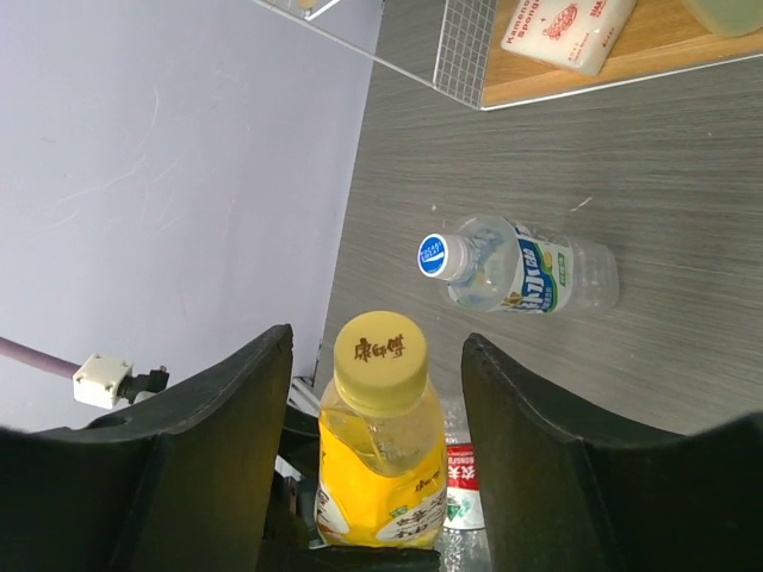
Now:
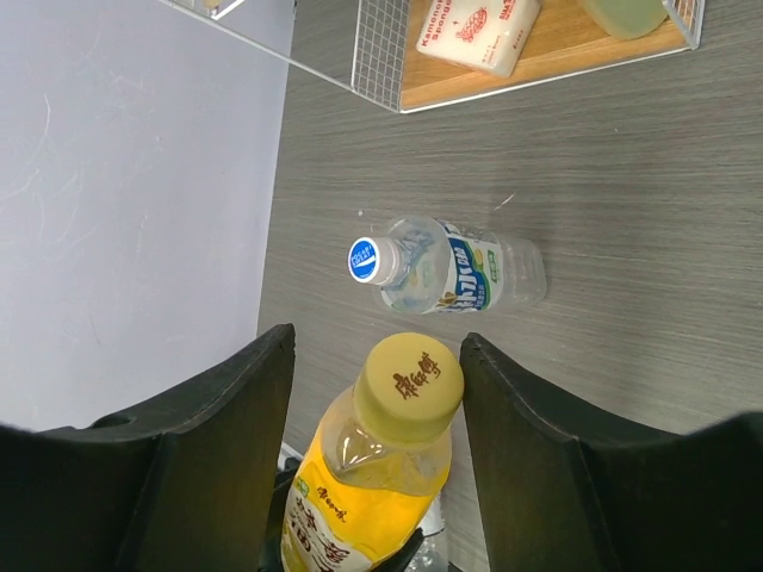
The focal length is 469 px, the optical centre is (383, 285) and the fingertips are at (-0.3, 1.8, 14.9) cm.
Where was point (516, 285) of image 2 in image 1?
[586, 290]
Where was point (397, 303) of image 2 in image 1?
[463, 299]
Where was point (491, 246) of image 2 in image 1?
[562, 249]
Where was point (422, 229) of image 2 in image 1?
[493, 228]
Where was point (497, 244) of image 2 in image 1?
[569, 248]
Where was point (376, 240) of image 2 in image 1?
[446, 237]
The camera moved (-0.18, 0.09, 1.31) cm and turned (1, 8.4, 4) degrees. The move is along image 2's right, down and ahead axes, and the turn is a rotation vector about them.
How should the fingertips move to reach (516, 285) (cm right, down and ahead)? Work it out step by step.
In image 1: (586, 290)
Lens distortion: small
With the camera's turn undone = (586, 290) rotated by (-1, -8.4, -4) degrees = (509, 287)
Disparity in x = 509 - 516 = -7 px, too small to triangulate
Depth by eye ≈ 37.8 cm
Right of the camera = (x - centre x) * depth / focal length = (516 - 383) * 37.8 / 469 = 10.7 cm
Down from the camera = (y - centre y) * depth / focal length = (285 - 285) * 37.8 / 469 = 0.0 cm
Offset = (right, down, depth) - fingertips = (10.7, 0.0, 37.8) - (-0.3, 1.8, 14.9) = (11.0, -1.8, 22.9) cm
Between the fingers? no
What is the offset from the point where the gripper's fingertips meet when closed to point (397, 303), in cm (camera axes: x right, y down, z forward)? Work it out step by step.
In image 1: (463, 299)
Lens distortion: small
With the camera's turn undone = (463, 299) rotated by (-1, -8.4, -4) degrees = (395, 304)
Disparity in x = 395 - 397 = -2 px, too small to triangulate
Depth by eye ≈ 33.5 cm
Right of the camera = (x - centre x) * depth / focal length = (397 - 383) * 33.5 / 469 = 1.0 cm
Down from the camera = (y - centre y) * depth / focal length = (303 - 285) * 33.5 / 469 = 1.3 cm
Offset = (right, down, depth) - fingertips = (1.0, 1.3, 33.5) - (-0.3, 1.8, 14.9) = (1.3, -0.5, 18.6) cm
Between the fingers? no
